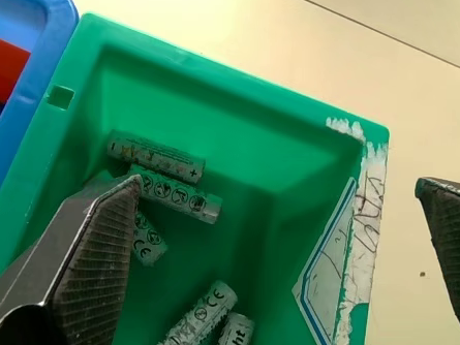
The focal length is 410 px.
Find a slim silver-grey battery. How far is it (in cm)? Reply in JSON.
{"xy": [160, 188], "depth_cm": 19.1}
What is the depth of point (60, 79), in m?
0.129
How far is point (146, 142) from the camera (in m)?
0.192
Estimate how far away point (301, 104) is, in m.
0.149
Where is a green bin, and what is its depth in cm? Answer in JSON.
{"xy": [296, 164], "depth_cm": 17.8}
